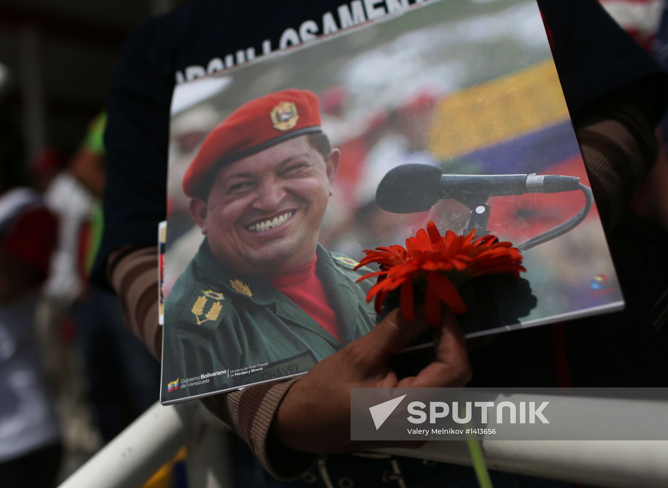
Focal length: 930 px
Give me the range from the camera to the brown striped sleeve at (x=228, y=405). Tell me briefly.
=> The depth is 77.0 cm.
